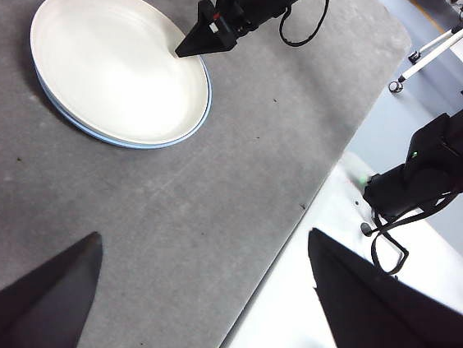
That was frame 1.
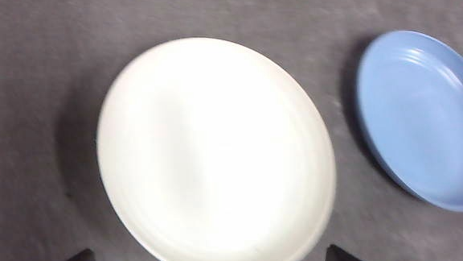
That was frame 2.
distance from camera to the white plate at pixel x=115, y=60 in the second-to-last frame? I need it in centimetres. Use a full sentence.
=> The depth of the white plate at pixel x=115, y=60 in the second-to-last frame is 44.1 cm.
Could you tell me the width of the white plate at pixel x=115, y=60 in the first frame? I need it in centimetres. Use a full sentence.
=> The real width of the white plate at pixel x=115, y=60 in the first frame is roughly 21.2 cm.
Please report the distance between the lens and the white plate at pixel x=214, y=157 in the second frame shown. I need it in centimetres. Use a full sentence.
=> The distance between the lens and the white plate at pixel x=214, y=157 in the second frame shown is 31.9 cm.
